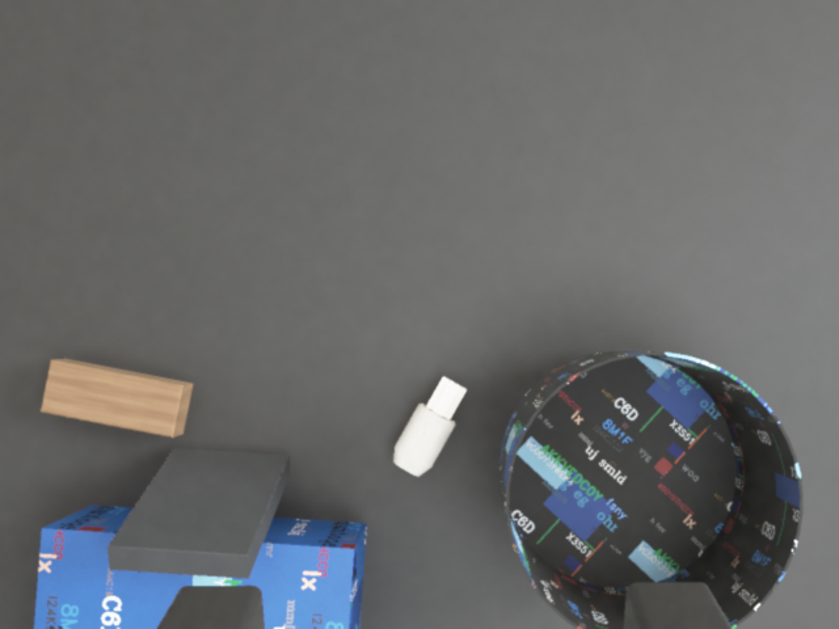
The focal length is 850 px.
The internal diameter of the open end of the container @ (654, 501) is 10.4 centimetres.
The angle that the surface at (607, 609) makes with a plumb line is 1°.
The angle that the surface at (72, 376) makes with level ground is 0°.
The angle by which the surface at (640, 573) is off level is 0°.
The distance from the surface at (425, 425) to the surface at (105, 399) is 13.6 centimetres.
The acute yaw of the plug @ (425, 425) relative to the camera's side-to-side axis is 60°.
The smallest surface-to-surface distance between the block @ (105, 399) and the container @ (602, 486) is 13.9 centimetres.
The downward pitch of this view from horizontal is 87°.
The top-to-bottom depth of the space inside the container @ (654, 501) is 6.8 centimetres.
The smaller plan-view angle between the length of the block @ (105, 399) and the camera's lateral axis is 11°.
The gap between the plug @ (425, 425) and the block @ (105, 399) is 9.3 centimetres.
